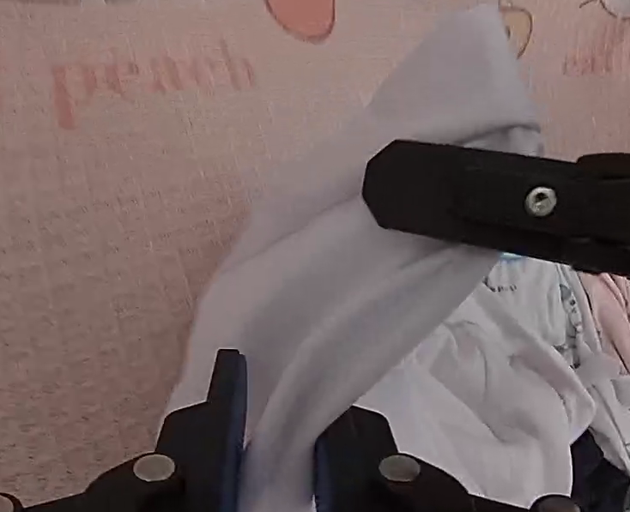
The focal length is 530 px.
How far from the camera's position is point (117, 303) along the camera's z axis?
16.4 centimetres

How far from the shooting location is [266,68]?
0.259 meters

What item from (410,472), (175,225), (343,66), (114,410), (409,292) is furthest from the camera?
(343,66)

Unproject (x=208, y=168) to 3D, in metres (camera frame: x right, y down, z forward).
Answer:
(-0.043, -0.036, 0.211)

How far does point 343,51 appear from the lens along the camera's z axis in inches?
12.48

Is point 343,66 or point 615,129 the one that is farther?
point 615,129

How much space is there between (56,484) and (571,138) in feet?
1.633

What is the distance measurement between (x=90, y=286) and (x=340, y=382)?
3.82 inches

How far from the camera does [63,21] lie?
0.573 ft

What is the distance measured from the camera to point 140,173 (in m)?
0.187

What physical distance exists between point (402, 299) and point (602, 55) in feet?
1.528

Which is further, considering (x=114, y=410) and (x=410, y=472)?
(x=114, y=410)

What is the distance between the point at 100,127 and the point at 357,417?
0.467 feet

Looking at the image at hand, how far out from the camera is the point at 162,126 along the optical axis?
20.1 cm

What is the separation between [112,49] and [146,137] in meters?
0.042

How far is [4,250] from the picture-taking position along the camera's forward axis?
0.141 meters

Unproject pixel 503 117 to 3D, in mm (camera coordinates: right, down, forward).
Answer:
(40, -29, 104)

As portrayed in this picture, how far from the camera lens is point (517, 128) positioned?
10.5 centimetres

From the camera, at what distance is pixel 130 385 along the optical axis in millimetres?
157

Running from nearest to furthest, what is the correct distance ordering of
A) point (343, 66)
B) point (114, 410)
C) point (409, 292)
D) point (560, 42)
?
point (409, 292) → point (114, 410) → point (343, 66) → point (560, 42)

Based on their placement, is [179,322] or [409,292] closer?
[409,292]

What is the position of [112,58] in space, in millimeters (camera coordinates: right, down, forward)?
(-81, -79, 191)
